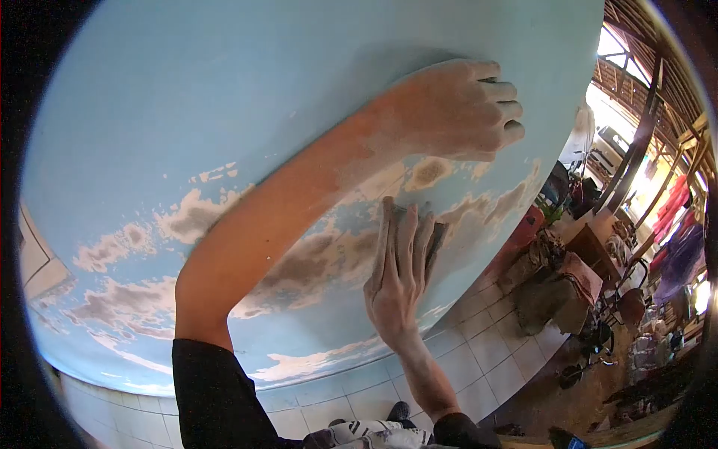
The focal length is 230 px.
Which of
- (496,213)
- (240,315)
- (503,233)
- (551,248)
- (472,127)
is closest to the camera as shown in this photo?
(472,127)

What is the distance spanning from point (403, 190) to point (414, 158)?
3.9cm

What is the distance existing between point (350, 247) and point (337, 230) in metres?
0.043

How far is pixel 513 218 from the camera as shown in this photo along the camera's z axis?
1.542 feet

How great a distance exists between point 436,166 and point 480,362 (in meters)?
1.638

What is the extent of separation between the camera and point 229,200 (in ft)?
0.542

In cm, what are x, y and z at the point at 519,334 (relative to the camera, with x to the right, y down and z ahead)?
(113.2, 79.9, 135.3)

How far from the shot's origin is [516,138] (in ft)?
0.495

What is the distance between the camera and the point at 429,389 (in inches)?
11.80

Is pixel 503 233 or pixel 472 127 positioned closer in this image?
pixel 472 127

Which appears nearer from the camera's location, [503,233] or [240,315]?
[240,315]

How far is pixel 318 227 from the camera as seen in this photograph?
238 mm

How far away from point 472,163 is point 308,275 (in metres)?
0.256

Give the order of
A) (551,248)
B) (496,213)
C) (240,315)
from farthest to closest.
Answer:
(551,248), (496,213), (240,315)

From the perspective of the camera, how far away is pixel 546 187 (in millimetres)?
1504

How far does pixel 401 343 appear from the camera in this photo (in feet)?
0.911

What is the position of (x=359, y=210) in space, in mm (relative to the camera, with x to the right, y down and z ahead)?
(-13, -21, 243)

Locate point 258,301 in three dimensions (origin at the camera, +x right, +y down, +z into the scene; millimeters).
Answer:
(-165, 105, 297)

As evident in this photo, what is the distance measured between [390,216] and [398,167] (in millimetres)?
54

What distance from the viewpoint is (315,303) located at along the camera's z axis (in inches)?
14.41

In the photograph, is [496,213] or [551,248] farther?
[551,248]

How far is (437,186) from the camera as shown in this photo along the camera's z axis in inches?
10.33

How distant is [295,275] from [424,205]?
0.187 metres
